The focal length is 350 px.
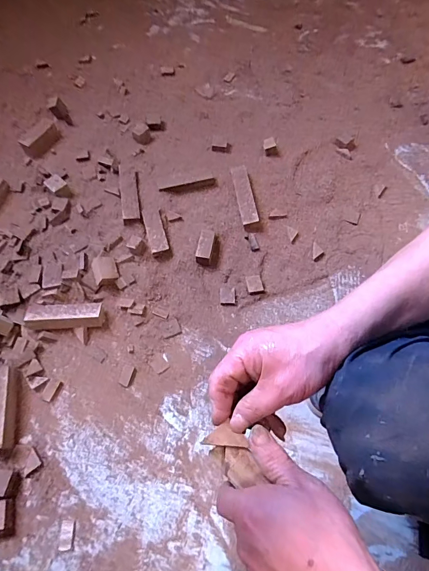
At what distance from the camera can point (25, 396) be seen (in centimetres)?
61.8

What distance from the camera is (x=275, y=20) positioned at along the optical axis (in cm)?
109.4

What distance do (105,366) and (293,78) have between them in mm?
915

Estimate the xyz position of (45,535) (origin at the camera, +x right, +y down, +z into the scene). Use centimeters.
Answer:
(-25.6, 38.0, 53.0)

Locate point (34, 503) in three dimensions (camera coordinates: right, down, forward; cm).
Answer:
(-28.1, 34.2, 54.7)

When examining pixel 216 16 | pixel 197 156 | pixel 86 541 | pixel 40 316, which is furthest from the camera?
pixel 216 16

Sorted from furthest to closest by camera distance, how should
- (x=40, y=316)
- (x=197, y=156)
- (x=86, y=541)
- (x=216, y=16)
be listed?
(x=216, y=16) → (x=197, y=156) → (x=40, y=316) → (x=86, y=541)

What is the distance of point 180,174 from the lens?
0.808m

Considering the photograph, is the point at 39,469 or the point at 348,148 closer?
the point at 39,469

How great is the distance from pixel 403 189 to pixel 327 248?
266 millimetres

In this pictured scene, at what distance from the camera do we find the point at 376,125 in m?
0.921

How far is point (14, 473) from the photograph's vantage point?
22.10 inches

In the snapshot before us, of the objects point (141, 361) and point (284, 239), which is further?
point (284, 239)

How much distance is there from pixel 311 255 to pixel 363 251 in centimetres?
11.6

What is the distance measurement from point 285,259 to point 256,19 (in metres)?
0.826

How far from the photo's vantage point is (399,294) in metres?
0.283

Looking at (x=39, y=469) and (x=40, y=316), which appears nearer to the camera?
(x=39, y=469)

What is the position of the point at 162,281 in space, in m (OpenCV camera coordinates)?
(-0.104, -0.008, 0.710)

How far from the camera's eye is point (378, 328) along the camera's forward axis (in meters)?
0.285

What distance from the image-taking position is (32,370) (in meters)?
0.633

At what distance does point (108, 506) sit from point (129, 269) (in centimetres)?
41.3

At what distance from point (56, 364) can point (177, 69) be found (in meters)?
0.823

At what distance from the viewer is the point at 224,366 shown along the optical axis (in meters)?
0.289
